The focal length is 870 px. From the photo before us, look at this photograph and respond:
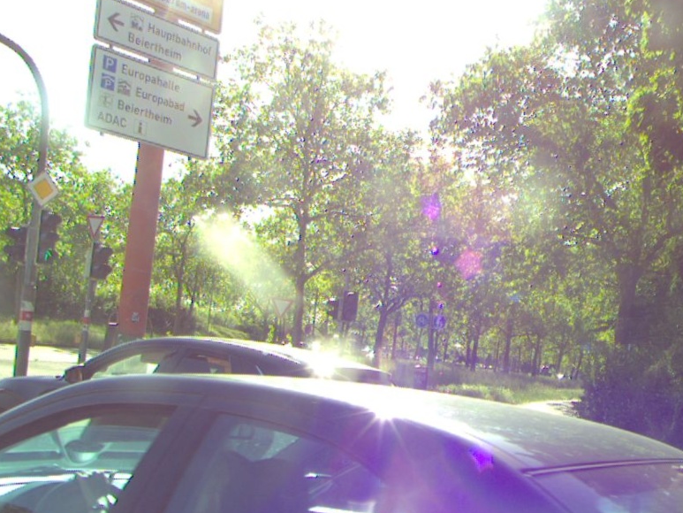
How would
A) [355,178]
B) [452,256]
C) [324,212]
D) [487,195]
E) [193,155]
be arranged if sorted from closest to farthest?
[193,155]
[487,195]
[452,256]
[355,178]
[324,212]

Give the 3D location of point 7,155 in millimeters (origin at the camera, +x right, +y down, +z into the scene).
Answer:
(-14677, -4147, 41646)

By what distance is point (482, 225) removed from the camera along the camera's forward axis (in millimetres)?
29578

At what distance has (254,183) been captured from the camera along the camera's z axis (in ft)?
114

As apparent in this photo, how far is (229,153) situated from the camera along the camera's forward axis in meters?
35.4

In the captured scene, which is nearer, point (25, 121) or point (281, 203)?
point (281, 203)

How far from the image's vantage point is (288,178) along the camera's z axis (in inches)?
1340

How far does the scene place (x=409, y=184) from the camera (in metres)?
36.5

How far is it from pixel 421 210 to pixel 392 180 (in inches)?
91.8

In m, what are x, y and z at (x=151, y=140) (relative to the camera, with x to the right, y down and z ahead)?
(-2.79, -1.63, 13.83)

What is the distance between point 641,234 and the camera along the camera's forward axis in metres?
27.6

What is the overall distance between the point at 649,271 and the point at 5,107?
97.4ft

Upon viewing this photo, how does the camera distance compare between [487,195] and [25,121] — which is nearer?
[487,195]

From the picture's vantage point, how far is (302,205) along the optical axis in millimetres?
33608

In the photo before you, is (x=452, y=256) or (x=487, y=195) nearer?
(x=487, y=195)

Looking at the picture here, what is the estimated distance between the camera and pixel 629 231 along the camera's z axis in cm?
2747

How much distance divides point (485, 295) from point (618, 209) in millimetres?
6344

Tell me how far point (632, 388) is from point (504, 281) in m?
13.6

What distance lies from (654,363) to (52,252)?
39.3 feet

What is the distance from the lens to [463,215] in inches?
1178

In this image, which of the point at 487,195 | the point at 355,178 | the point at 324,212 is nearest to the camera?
the point at 487,195

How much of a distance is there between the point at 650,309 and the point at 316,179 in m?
14.9

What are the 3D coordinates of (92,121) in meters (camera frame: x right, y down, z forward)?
(-3.49, -1.80, 13.24)
